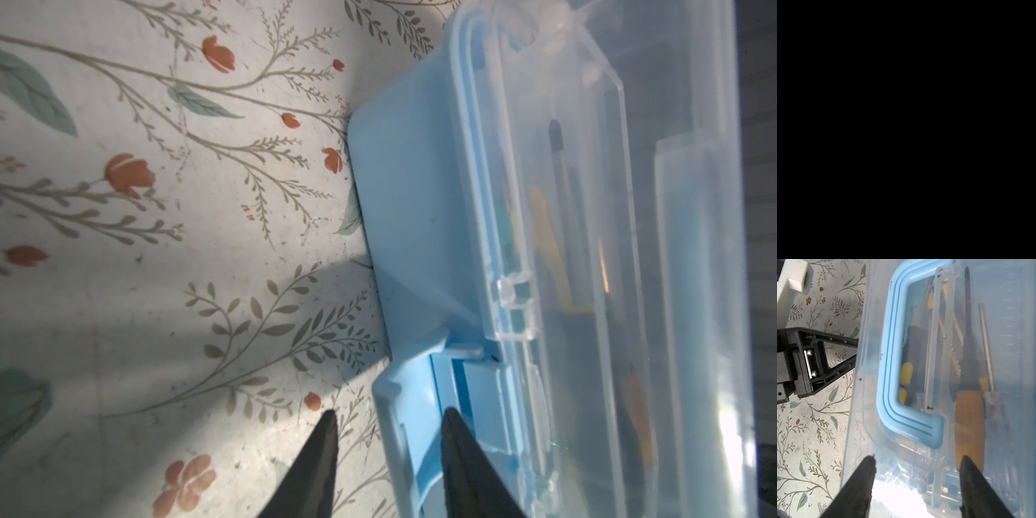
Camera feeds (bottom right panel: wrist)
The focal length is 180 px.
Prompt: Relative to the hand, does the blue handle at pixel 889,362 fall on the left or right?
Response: Left, judging by the image.

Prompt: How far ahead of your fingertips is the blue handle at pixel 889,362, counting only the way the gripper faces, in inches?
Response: 2.3 inches more.

